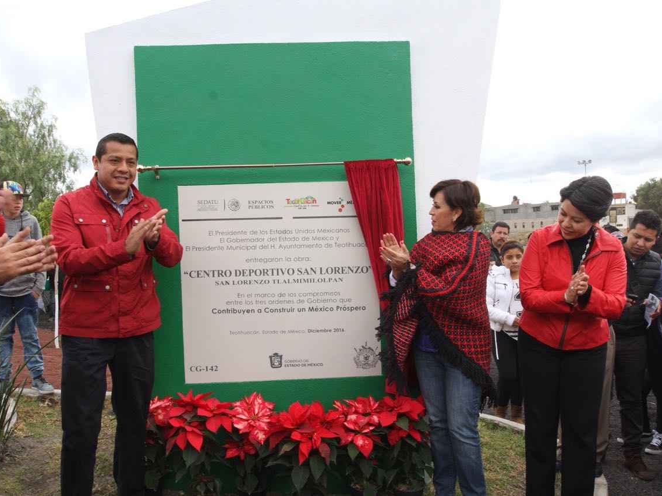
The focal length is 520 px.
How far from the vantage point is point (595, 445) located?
107 inches

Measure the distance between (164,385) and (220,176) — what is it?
4.45 feet

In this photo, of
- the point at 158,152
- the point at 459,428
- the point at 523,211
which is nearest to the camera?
the point at 459,428

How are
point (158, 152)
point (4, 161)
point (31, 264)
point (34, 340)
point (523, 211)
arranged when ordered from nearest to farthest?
point (31, 264) → point (158, 152) → point (34, 340) → point (4, 161) → point (523, 211)

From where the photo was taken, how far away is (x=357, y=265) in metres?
3.30

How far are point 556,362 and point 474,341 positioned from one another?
18.0 inches

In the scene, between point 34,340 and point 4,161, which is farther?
point 4,161

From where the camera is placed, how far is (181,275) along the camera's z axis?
325 cm

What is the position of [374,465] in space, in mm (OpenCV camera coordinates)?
(250, 1247, 2996)

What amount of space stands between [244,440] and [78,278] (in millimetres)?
1268

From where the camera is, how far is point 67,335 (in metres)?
2.63

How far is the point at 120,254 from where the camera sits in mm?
2494

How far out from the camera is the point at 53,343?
8.37 metres

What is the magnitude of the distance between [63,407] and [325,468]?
1.40 metres

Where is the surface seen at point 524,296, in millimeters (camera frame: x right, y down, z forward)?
(1043, 263, 2813)

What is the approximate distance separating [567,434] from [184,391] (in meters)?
2.23

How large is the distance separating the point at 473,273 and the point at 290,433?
134 centimetres

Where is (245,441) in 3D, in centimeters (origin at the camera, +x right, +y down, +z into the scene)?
(-49, 110, 297)

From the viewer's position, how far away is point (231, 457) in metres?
3.03

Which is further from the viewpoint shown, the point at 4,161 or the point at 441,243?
the point at 4,161

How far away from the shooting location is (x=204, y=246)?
10.7 feet

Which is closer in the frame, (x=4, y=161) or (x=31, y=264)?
(x=31, y=264)

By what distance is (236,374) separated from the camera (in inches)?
130
